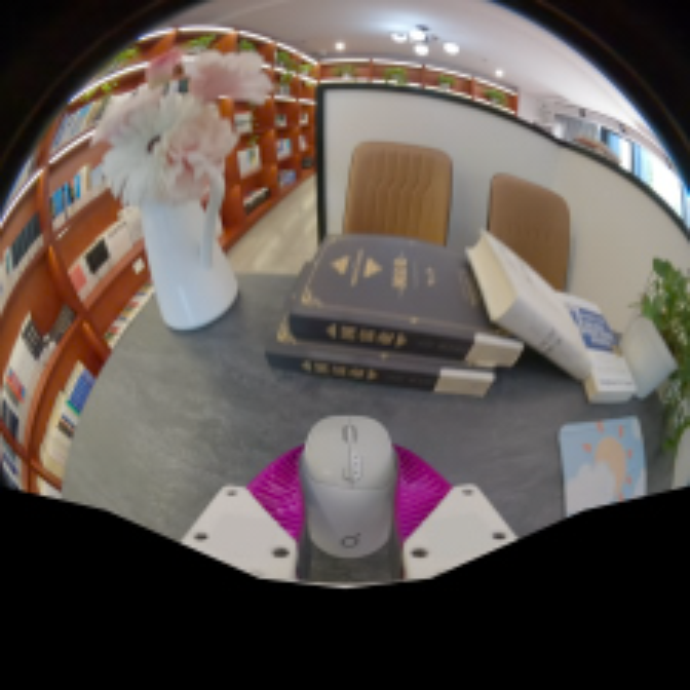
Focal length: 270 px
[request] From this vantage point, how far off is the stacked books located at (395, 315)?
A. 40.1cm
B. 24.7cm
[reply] B.
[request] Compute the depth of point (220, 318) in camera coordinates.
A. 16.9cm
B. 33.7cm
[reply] B.
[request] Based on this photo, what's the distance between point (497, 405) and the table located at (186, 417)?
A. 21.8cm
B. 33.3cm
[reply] B.
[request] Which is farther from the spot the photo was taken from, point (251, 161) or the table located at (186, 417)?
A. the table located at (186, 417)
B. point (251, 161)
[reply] B.
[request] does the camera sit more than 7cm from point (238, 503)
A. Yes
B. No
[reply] A.
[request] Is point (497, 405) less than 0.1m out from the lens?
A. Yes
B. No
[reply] B.
